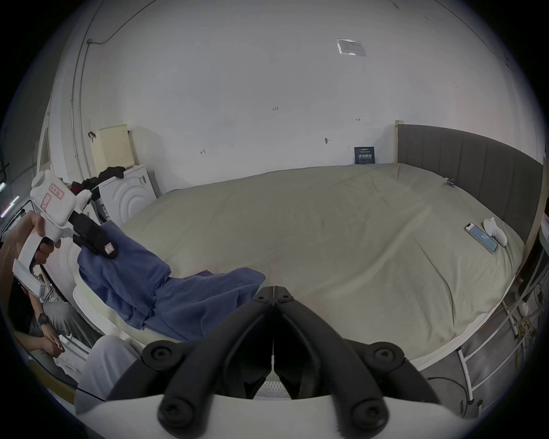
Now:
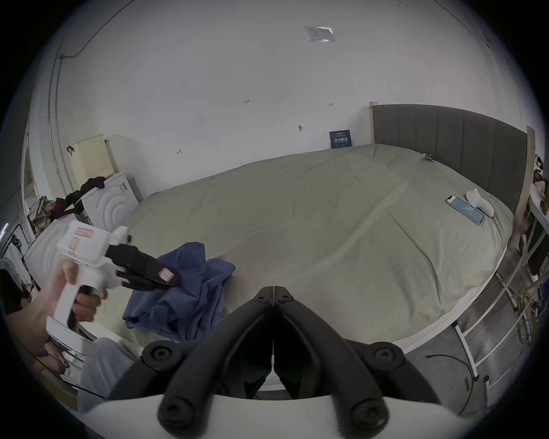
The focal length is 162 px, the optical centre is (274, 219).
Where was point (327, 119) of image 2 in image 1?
[353, 134]
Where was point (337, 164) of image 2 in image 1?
[363, 181]
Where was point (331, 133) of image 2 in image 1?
[356, 148]
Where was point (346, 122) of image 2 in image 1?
[372, 138]
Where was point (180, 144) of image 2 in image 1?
[205, 145]
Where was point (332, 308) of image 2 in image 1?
[361, 327]
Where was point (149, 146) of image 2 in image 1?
[173, 142]
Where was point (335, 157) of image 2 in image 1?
[361, 174]
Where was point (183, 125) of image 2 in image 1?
[209, 126]
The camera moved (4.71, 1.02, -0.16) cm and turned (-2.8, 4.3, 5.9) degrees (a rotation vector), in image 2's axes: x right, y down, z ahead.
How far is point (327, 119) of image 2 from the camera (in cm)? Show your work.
In image 1: (353, 134)
Lens distortion: too large to triangulate
Depth ≈ 103.0 cm
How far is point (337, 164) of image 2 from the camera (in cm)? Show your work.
In image 1: (363, 181)
Lens distortion: too large to triangulate
Depth ≈ 69.1 cm
